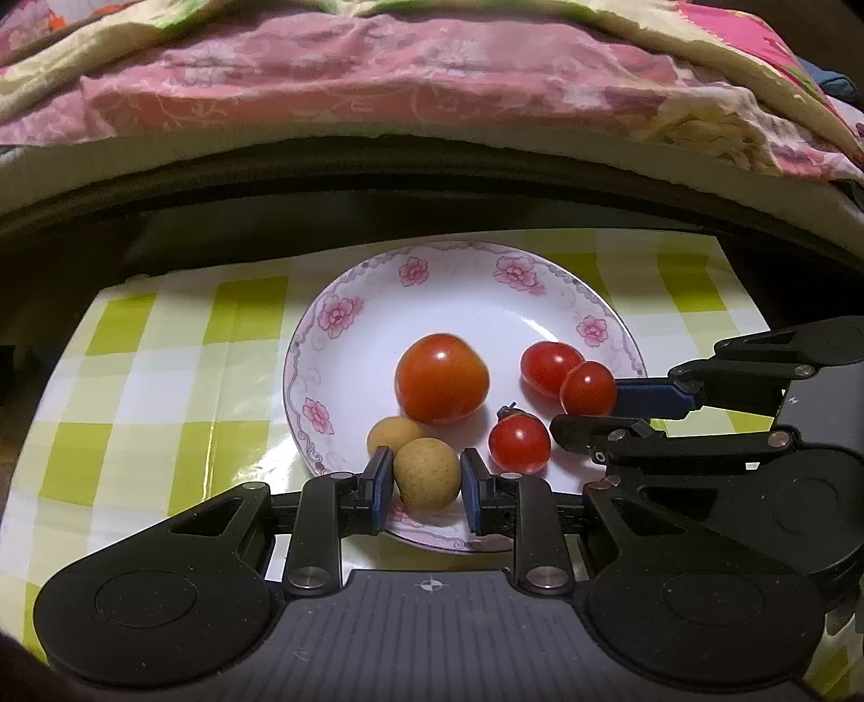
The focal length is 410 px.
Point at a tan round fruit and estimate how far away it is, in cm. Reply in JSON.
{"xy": [427, 473], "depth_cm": 13.7}
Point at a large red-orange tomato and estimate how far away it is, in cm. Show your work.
Location: (442, 381)
Endpoints: (398, 400), (480, 359)
Size in pixels = √((480 - 398)² + (400 - 359)²) = 92 px
Real size ≈ 4.1 cm
Depth = focal length · real size / size in pixels = 410 · 4.1 / 92 = 18.3 cm
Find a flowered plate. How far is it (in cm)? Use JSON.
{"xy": [502, 298], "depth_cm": 24.2}
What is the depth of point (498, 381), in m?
0.214
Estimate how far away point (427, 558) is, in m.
0.165
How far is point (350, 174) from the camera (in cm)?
24.6
